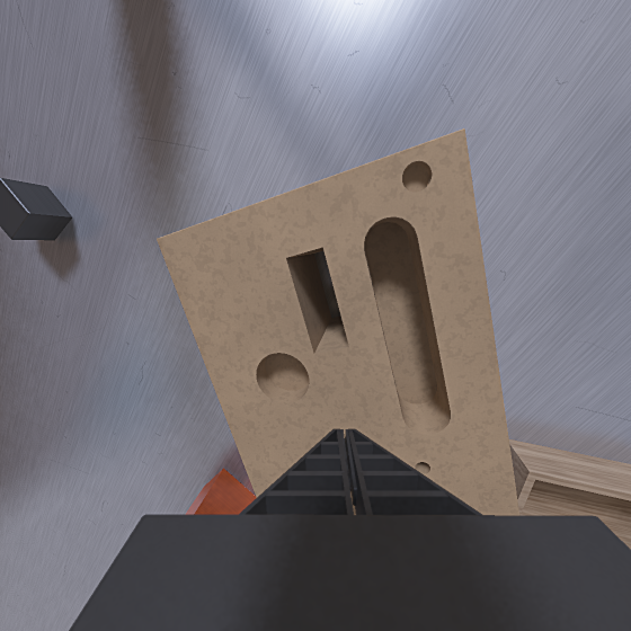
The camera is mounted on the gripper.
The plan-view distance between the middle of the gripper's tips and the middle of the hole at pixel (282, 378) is 39 mm.
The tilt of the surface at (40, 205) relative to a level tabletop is 90°.
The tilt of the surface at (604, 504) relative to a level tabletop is 0°.
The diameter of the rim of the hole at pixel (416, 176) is 12 mm.
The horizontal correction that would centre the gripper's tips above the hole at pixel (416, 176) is 108 mm.
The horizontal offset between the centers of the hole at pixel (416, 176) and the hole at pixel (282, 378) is 121 mm.
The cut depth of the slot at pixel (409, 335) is 29 mm.
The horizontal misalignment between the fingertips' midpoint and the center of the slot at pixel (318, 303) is 51 mm.
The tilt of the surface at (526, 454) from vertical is 0°.
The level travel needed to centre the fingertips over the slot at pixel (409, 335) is 44 mm.
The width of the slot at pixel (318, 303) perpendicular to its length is 20 mm.
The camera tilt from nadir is 18°.
